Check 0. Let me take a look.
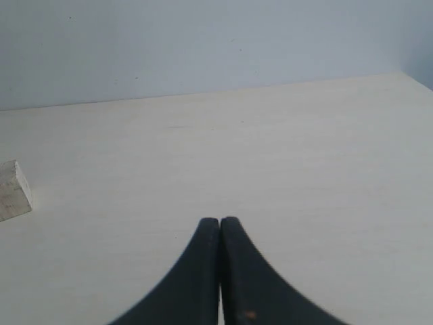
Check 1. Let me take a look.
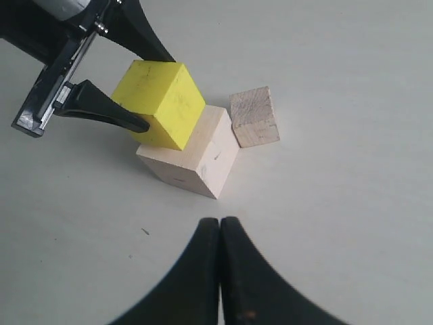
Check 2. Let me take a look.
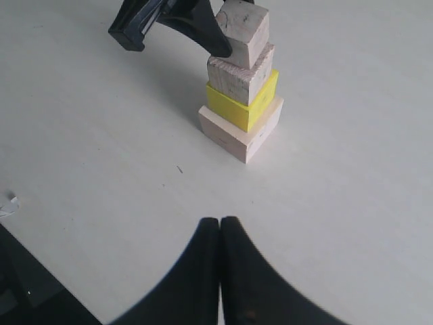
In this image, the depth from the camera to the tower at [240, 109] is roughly 37.0 cm.
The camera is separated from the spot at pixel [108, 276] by 45.0 cm.
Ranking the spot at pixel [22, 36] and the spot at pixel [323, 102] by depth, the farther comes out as the spot at pixel [22, 36].
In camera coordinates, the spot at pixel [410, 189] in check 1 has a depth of 34.4 cm.
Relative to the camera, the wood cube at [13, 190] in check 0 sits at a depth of 39.8 cm.
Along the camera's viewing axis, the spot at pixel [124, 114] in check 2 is 53.4 cm out.
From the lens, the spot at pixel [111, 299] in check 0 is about 30.5 cm away.
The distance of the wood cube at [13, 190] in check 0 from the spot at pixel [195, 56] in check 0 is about 40.0 cm.
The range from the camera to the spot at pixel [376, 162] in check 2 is 47.4 cm.
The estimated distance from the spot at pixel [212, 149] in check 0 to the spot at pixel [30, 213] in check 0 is 25.4 cm.
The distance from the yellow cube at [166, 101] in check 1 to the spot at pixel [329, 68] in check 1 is 26.3 cm.
